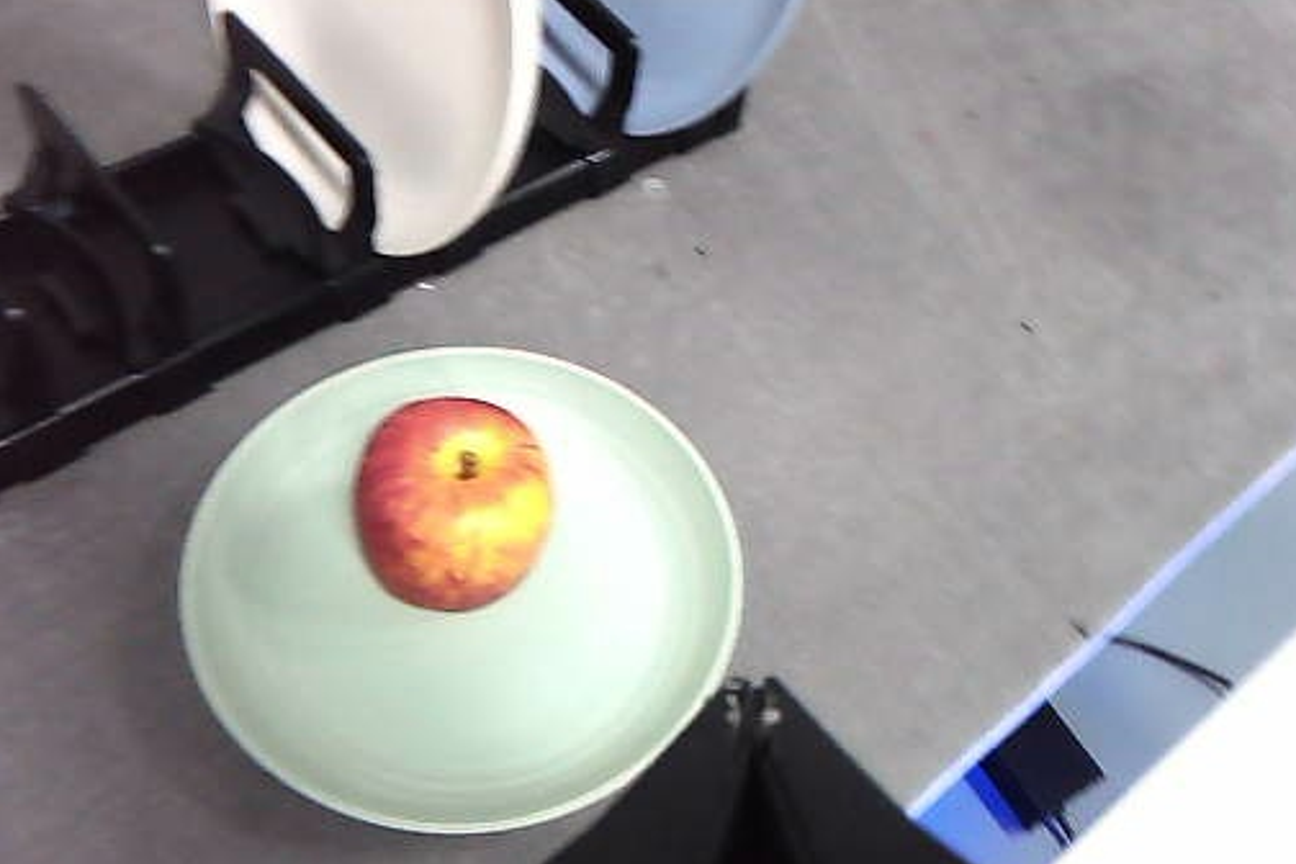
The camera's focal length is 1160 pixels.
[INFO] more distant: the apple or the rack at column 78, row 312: the rack
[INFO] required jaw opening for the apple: 6.9 cm
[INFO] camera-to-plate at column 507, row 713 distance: 42.8 cm
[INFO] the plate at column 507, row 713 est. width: 20.0 cm
